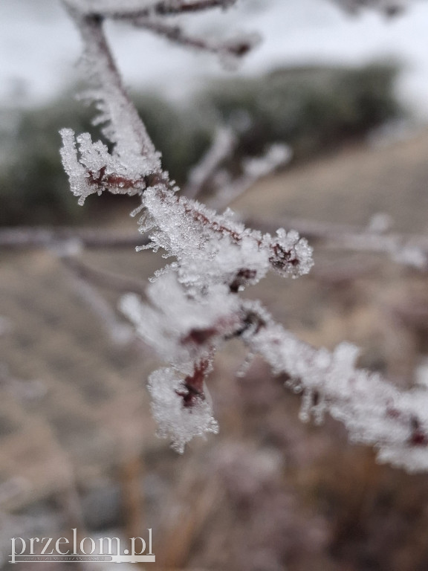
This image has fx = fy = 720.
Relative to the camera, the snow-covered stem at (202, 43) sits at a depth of 164 mm.
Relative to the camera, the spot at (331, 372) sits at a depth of 119 mm.
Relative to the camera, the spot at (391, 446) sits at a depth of 122 mm.
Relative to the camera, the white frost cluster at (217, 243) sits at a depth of 113 mm.
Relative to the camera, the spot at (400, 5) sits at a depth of 204 mm.
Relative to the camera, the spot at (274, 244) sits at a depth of 115 mm.
